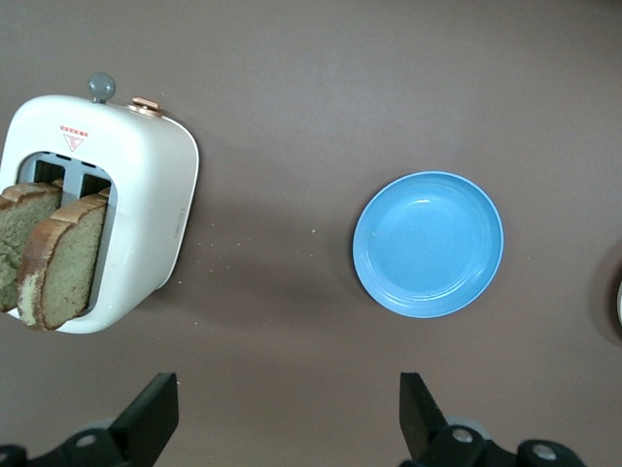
If you cut the picture in two and binned the half without the blue plate at pixel (x=429, y=245), which half, left or right, did you bin?
left
Which half of the photo should I crop off to remove the blue plate at pixel (x=429, y=245), right or left?
right
